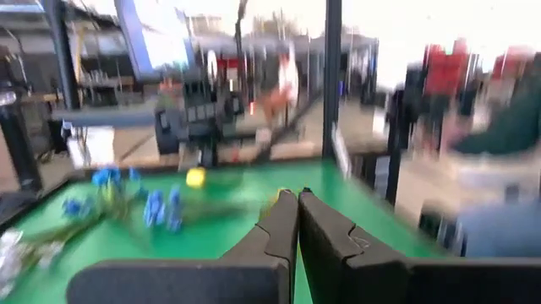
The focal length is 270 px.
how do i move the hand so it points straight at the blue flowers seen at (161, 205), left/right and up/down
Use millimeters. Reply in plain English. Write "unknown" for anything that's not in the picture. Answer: Correction is 212mm left and 198mm down.
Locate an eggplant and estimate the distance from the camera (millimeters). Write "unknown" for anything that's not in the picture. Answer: unknown
